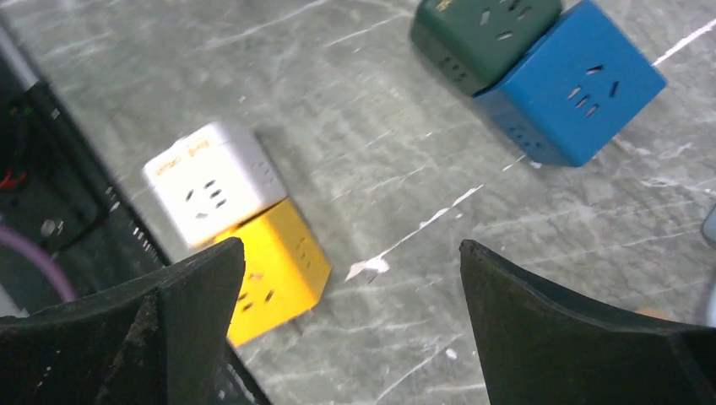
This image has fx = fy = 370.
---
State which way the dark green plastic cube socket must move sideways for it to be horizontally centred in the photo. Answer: Left.
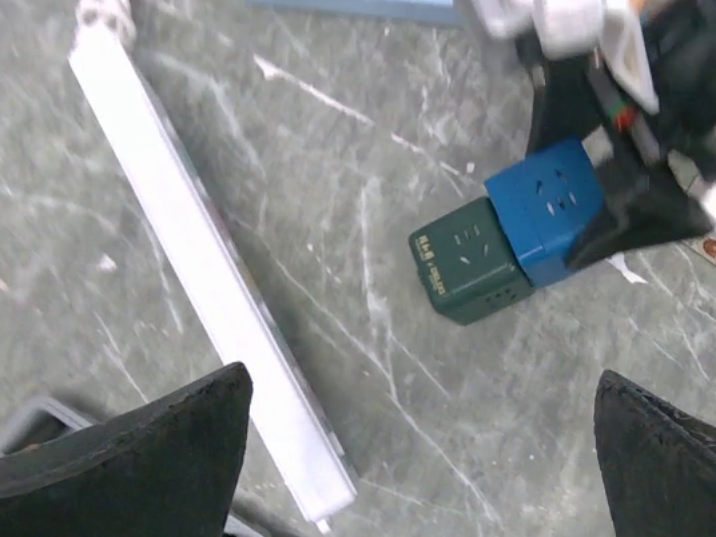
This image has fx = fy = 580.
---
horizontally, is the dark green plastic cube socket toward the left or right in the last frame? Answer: Right.
